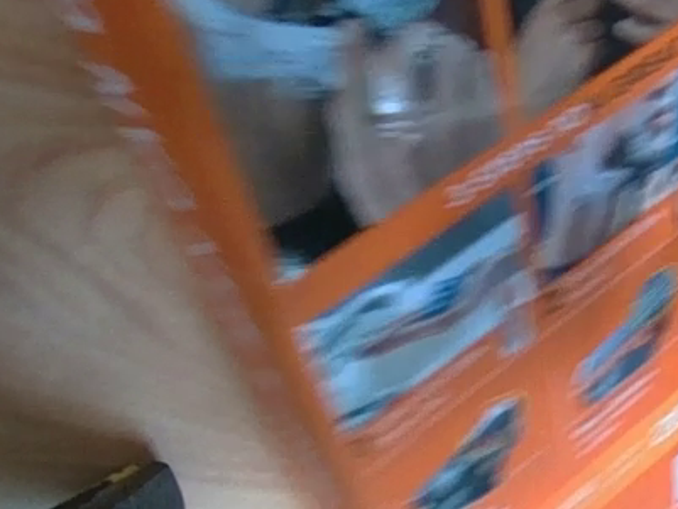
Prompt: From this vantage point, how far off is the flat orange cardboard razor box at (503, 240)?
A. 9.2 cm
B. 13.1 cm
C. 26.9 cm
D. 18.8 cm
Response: B

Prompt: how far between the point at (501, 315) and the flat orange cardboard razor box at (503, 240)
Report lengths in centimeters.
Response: 1.2 cm

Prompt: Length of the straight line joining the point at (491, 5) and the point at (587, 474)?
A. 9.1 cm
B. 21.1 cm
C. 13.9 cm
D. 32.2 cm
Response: A

